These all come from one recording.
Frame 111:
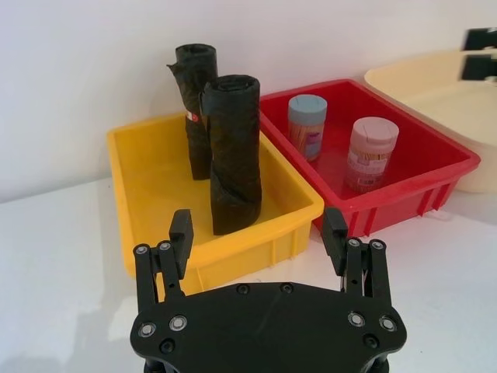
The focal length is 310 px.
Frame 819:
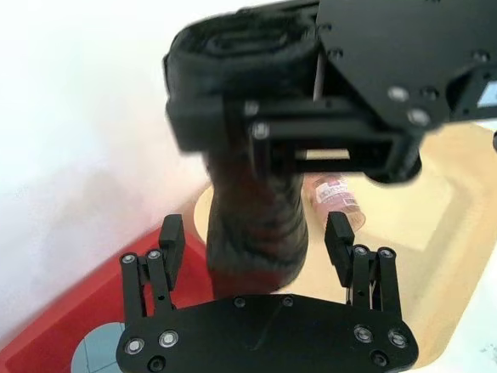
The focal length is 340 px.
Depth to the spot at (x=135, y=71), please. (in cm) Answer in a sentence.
From where the picture was taken, the spot at (x=135, y=71) is about 23.4 centimeters away.

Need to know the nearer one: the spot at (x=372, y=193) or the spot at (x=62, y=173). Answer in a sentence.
Out of the spot at (x=372, y=193) and the spot at (x=62, y=173), closest to the camera is the spot at (x=62, y=173).

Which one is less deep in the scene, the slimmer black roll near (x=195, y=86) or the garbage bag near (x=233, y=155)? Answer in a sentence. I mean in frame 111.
Depth-wise, of the slimmer black roll near (x=195, y=86) and the garbage bag near (x=233, y=155), the nearer is the garbage bag.

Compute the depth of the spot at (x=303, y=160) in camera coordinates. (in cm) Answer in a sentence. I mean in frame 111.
The spot at (x=303, y=160) sits 33.0 centimeters from the camera.

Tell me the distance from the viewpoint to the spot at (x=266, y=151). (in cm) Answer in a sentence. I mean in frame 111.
From the lens, the spot at (x=266, y=151) is about 35.7 centimeters away.

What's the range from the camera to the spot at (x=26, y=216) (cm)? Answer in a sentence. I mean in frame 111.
The spot at (x=26, y=216) has a depth from the camera of 38.2 centimeters.

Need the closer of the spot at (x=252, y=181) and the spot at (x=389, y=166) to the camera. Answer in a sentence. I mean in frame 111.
The nearer to the camera, of the spot at (x=252, y=181) and the spot at (x=389, y=166), is the spot at (x=252, y=181).

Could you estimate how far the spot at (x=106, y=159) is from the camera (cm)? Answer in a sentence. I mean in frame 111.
As far as I can tell, the spot at (x=106, y=159) is 43.4 centimeters from the camera.

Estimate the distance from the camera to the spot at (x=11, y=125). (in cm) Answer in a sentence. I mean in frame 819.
From where the picture was taken, the spot at (x=11, y=125) is about 18.6 centimeters away.

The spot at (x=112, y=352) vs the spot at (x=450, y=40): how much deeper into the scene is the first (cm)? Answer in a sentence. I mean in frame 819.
With the spot at (x=450, y=40) set to zero depth, the spot at (x=112, y=352) sits at 11.9 centimeters.

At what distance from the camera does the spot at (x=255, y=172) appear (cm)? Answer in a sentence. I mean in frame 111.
Measured from the camera, the spot at (x=255, y=172) is 31.6 centimeters away.

